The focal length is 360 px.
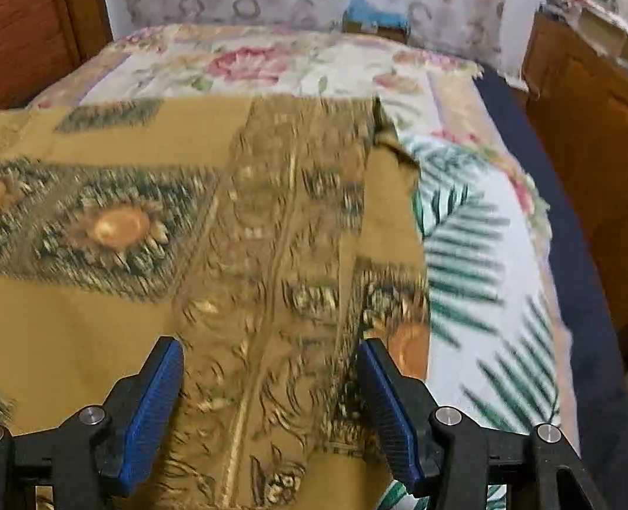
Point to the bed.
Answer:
[479, 229]

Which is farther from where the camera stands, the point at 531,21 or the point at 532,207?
the point at 531,21

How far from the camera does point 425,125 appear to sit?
0.87 metres

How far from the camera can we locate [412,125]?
86.1cm

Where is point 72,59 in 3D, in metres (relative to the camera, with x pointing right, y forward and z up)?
(-0.861, 0.982, 0.731)

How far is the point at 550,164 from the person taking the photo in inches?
32.51

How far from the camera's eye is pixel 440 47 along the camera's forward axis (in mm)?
1674

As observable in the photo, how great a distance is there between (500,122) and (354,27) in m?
1.01

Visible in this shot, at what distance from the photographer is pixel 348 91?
94.8 centimetres

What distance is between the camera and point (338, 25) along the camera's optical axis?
1699mm

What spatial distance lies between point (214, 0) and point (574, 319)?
2121 mm

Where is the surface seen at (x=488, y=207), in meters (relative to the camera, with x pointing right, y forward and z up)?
(0.130, 0.248, 0.035)

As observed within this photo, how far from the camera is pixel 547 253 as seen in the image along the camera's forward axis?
624 millimetres

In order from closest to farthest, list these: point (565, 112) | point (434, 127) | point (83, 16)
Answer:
1. point (434, 127)
2. point (83, 16)
3. point (565, 112)

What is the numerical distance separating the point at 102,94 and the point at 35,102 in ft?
0.84

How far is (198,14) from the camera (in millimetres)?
1681

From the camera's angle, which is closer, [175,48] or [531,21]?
[175,48]

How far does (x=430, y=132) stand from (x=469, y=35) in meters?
1.28
